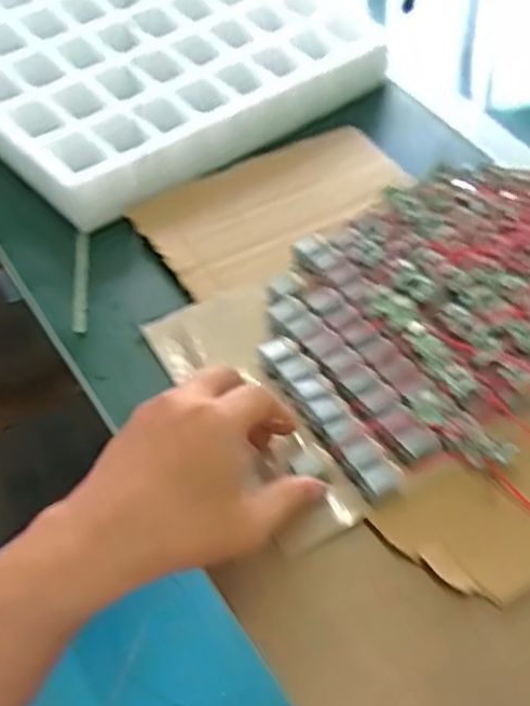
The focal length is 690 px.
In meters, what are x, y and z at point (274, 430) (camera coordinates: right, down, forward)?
(0.007, 0.050, 0.426)

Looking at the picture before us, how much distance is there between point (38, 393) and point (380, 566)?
89.8 cm

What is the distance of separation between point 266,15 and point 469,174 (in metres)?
0.247

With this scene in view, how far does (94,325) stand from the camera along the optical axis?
0.530 m

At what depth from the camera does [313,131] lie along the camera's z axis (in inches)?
26.10

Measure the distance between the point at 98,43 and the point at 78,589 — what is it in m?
0.524

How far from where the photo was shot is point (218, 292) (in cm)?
53.8

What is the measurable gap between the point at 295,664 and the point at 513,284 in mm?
295

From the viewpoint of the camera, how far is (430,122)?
65.1 centimetres

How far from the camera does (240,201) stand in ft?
1.971

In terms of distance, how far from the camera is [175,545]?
341 millimetres

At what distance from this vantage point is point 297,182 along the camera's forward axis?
0.613 meters

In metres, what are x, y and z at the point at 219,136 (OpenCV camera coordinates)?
(-0.031, -0.164, 0.622)

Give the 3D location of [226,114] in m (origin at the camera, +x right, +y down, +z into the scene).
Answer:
(-0.025, -0.179, 0.617)

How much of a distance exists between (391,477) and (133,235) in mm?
294

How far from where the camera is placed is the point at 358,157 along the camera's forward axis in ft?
2.025

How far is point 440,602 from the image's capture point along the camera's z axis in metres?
0.360
